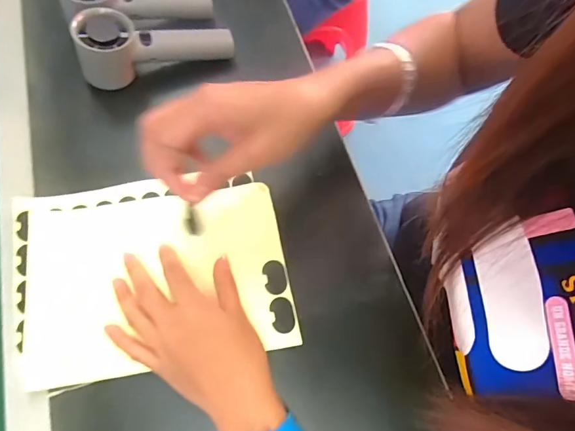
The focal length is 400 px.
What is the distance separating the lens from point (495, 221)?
25.4 cm

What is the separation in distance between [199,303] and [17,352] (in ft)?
0.491

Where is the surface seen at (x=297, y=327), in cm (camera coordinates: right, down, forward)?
(0.8, 9.2, 32.7)

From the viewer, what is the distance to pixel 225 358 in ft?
0.886

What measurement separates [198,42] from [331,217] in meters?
0.231

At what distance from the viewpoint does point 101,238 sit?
340 millimetres

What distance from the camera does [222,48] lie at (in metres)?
0.419

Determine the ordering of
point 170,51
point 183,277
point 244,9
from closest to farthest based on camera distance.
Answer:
point 183,277 < point 170,51 < point 244,9

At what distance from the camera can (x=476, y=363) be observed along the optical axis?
0.842 ft

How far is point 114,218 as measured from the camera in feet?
1.146

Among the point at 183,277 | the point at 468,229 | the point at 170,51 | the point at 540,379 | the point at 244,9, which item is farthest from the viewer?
the point at 244,9

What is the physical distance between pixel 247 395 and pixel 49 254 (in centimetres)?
20.8

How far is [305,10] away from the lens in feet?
2.595

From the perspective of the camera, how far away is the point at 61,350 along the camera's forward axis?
29.8 cm

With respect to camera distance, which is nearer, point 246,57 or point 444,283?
point 444,283

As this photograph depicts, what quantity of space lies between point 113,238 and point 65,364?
109 mm

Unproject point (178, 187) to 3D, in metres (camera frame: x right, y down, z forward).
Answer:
(-0.073, -0.019, 0.259)

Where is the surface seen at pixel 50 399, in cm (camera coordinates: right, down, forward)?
(-18.1, 14.1, 28.7)

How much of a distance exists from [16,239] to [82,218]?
56mm

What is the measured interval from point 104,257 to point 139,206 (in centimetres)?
5.5

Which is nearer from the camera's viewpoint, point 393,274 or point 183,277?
point 183,277

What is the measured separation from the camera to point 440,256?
280 millimetres

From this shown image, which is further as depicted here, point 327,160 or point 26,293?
point 327,160
